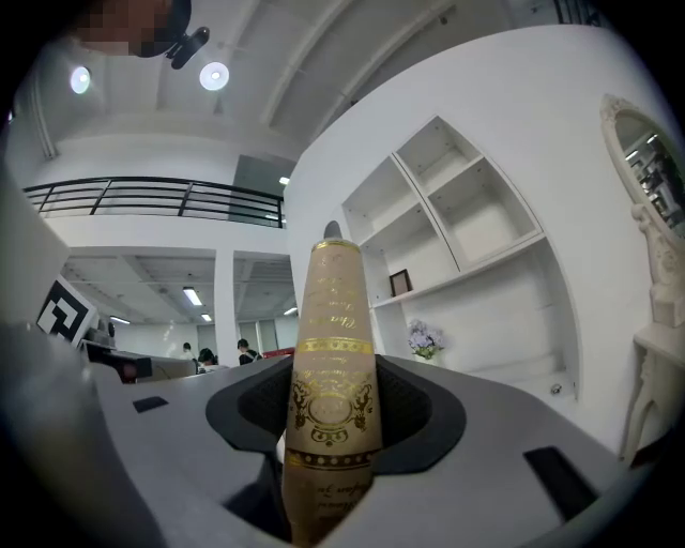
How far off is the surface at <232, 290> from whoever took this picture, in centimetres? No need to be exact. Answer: 163 cm
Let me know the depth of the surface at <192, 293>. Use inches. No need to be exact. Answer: 107 in
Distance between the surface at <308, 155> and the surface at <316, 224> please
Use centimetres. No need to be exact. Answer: 125 cm
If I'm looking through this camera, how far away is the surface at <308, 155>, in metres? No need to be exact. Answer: 2.02 m
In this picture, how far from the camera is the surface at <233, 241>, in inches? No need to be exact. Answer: 72 in
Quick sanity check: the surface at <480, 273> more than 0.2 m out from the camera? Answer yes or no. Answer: yes
